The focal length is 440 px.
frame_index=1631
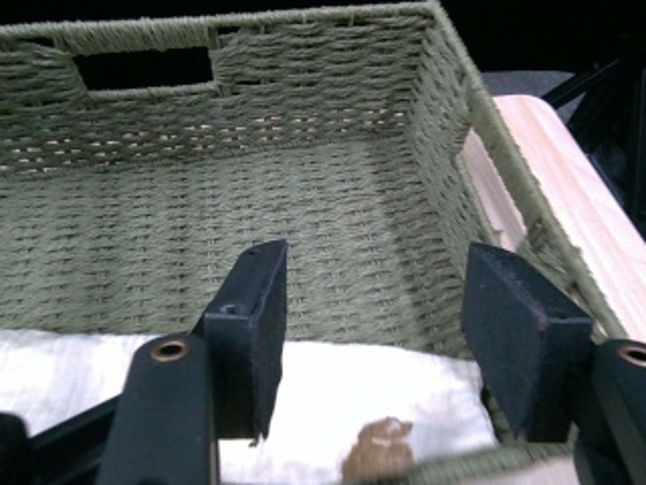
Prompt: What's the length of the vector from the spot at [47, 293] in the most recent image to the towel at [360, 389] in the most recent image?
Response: 8.3 in

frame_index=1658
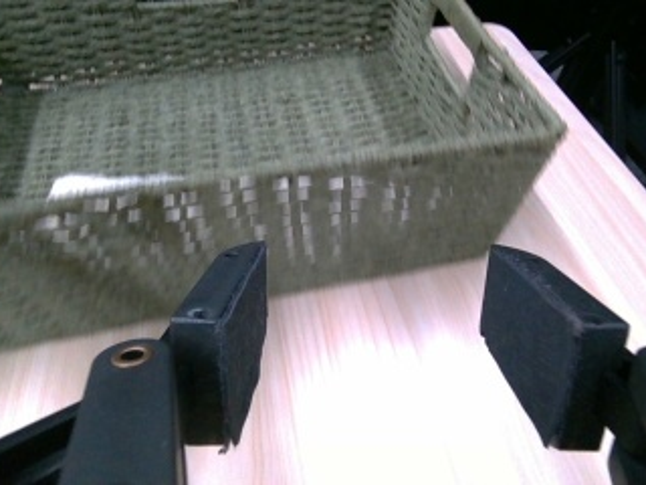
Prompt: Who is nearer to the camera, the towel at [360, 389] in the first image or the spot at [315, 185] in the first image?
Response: the towel at [360, 389] in the first image

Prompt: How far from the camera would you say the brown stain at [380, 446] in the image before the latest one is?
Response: 8.4 in

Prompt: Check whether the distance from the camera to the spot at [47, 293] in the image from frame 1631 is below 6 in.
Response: no

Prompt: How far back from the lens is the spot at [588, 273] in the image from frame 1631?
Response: 7.0 in

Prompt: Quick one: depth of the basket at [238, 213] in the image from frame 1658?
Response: 8.4 in

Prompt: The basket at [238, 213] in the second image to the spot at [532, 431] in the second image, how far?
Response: 8.0 in

